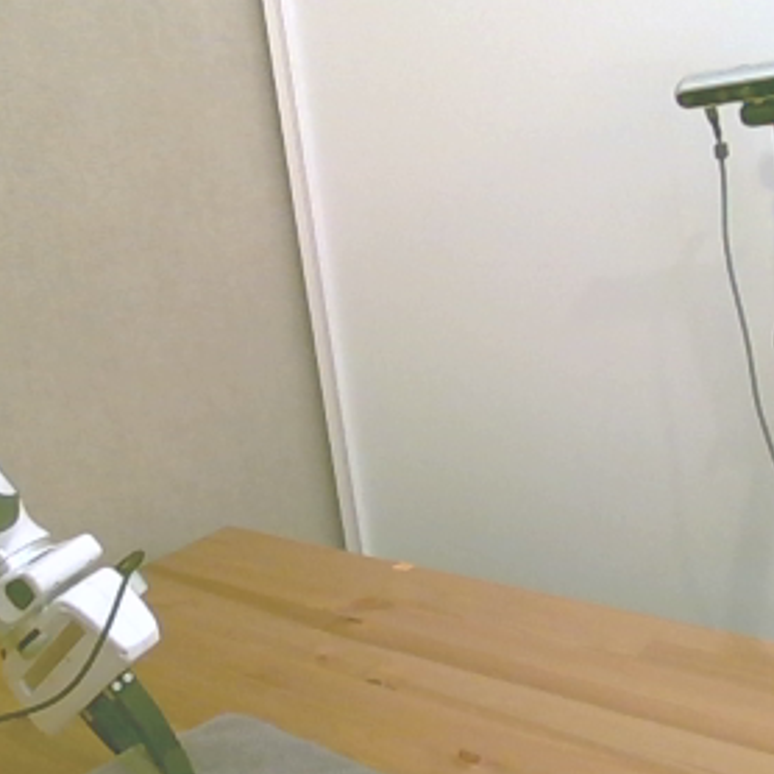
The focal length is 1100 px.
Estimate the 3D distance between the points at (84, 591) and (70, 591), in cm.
1.0
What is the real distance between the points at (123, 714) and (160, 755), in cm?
4.3
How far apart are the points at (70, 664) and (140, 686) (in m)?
0.06
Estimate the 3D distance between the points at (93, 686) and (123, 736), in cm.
6.1
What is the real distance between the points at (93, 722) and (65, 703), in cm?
2.7
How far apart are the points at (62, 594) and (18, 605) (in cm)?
4.8
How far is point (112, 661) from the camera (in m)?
0.82
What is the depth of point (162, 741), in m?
0.86
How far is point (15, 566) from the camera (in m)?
0.85
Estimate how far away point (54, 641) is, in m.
0.86
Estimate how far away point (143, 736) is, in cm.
85.5
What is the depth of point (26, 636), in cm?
86.0
